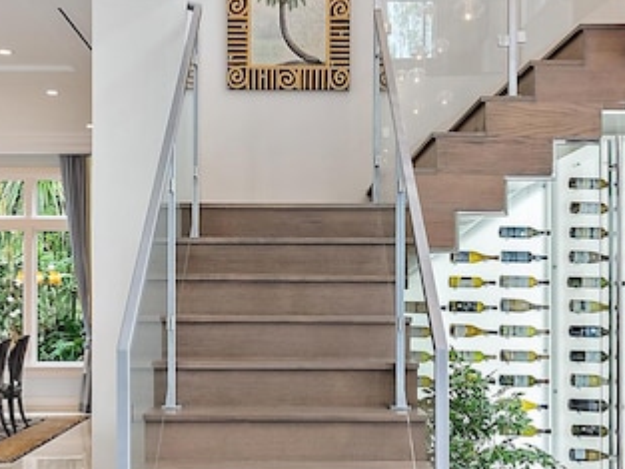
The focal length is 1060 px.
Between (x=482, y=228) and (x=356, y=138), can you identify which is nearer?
(x=482, y=228)

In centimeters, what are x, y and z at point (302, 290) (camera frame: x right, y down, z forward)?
(-5, 26, 497)

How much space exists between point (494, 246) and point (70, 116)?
6256 mm

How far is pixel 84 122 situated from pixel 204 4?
184 inches

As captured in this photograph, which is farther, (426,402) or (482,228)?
(482,228)

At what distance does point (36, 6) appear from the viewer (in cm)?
684

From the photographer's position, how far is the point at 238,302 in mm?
4956

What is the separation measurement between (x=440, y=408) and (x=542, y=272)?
2.72 m

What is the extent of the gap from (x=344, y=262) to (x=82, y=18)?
2976 millimetres

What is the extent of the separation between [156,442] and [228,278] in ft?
4.05

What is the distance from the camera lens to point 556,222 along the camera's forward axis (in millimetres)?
5628

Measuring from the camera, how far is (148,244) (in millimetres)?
3643

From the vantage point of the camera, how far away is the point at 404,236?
429 centimetres

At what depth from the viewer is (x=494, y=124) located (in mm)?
5122

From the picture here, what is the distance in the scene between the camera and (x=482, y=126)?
5238 millimetres

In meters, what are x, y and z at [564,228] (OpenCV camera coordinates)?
(1.32, -0.03, 5.61)

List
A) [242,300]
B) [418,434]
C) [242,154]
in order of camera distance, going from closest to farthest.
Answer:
[418,434], [242,300], [242,154]

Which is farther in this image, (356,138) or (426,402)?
(356,138)

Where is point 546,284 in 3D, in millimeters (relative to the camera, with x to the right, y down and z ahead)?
(1235, 266, 5644)

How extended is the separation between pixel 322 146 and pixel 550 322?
1911 millimetres

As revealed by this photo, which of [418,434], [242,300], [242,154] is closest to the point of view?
[418,434]

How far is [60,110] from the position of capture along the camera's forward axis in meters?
10.5

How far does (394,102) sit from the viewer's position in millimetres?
4509
